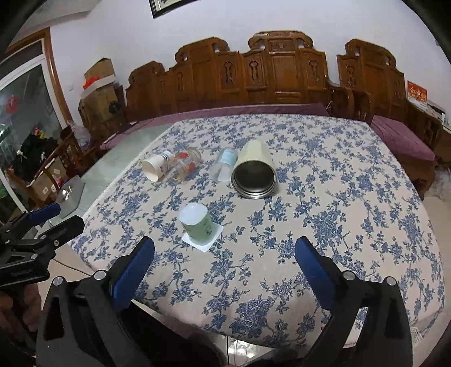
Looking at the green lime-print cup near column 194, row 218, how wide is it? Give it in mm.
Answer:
Roughly 47mm.
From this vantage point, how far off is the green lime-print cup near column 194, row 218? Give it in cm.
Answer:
Roughly 27.0cm.
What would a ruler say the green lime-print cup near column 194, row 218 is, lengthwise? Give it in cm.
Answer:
Roughly 7.5cm.
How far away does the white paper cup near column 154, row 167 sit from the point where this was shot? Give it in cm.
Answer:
Roughly 44.5cm.
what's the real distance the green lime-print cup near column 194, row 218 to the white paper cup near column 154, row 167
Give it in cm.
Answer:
Roughly 25.1cm.
